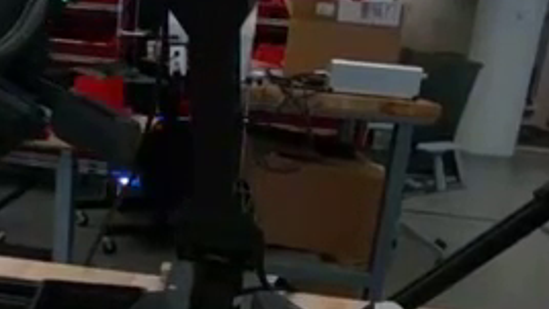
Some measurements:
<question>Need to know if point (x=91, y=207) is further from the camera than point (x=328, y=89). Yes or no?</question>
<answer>Yes</answer>
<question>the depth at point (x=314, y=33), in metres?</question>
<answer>~2.79 meters</answer>
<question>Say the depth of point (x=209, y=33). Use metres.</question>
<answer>~0.59 meters</answer>
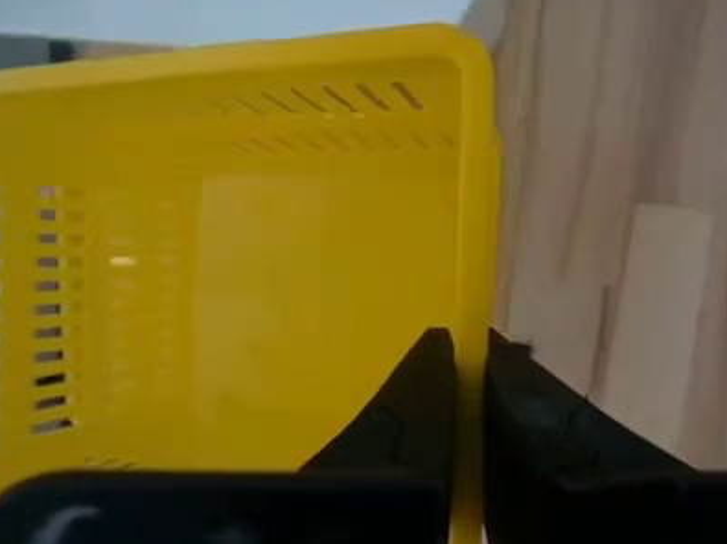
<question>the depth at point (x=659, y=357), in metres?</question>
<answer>~0.34 meters</answer>
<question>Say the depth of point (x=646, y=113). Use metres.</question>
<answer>~0.32 meters</answer>
